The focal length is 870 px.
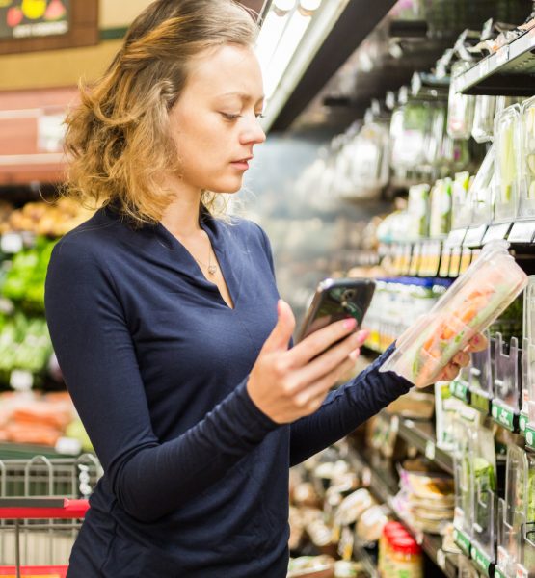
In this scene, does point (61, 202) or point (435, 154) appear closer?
point (435, 154)

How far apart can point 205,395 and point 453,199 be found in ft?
5.88

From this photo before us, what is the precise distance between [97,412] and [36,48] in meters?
3.05

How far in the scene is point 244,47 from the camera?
5.11 feet

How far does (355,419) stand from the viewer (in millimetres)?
1680

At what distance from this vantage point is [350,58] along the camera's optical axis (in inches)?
160

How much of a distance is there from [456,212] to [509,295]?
1.24 m

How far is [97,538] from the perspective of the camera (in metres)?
1.51

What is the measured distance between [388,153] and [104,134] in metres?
3.11

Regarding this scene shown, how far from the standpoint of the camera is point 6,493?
3.96 meters

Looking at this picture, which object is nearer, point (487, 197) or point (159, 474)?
point (159, 474)

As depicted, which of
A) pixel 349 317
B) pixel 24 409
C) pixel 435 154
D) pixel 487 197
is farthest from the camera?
pixel 24 409

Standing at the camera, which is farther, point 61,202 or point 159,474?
point 61,202

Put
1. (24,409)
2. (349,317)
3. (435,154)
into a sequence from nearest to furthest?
(349,317) → (435,154) → (24,409)

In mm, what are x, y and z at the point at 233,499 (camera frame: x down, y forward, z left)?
(367, 1515, 59)

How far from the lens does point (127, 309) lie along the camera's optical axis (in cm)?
144

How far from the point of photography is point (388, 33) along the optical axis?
348cm

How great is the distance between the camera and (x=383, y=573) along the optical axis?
365 centimetres

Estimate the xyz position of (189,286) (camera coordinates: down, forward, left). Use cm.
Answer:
(0, 153, 14)

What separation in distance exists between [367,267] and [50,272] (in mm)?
4187

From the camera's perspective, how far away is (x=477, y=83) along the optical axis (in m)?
2.16

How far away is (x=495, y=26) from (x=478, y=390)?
1.05m

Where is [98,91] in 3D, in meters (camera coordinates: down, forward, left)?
(-0.37, 1.61, 0.31)
